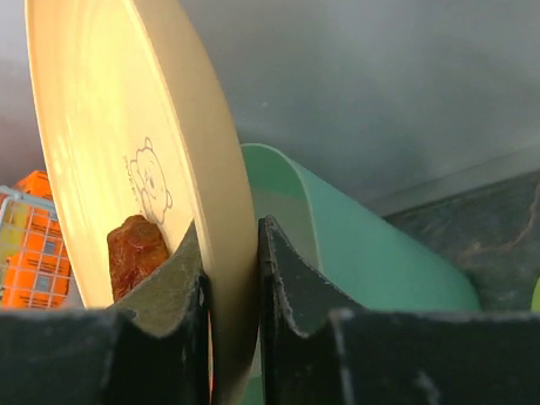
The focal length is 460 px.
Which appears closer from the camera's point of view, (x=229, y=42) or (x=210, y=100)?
(x=210, y=100)

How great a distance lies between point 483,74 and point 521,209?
0.439 ft

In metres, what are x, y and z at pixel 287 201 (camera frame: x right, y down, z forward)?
(0.010, -0.001, 0.282)

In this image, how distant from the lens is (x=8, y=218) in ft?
1.007

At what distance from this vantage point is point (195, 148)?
0.096 meters

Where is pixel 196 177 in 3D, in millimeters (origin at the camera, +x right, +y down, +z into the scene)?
(-15, -5, 95)

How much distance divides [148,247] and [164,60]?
104 millimetres

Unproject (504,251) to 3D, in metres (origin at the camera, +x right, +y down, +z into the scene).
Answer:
(0.194, 0.040, 0.394)

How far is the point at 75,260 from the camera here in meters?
0.251

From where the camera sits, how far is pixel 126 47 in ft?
0.561

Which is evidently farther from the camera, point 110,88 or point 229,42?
point 229,42

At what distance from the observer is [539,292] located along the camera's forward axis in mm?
302

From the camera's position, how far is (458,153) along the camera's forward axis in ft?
1.384

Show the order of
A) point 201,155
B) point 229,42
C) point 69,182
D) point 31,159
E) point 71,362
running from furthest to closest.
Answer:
point 31,159, point 229,42, point 69,182, point 201,155, point 71,362

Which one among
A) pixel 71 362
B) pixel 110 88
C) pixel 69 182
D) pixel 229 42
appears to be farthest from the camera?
pixel 229 42

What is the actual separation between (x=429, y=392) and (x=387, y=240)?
0.249 meters

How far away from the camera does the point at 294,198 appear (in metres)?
0.276

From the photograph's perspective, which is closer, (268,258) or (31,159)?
(268,258)

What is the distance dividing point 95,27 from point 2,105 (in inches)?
7.50

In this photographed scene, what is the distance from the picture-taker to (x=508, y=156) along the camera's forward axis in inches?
16.56

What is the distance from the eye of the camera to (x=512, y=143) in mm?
411

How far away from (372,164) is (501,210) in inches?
4.54

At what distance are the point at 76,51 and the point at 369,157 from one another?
0.285 m
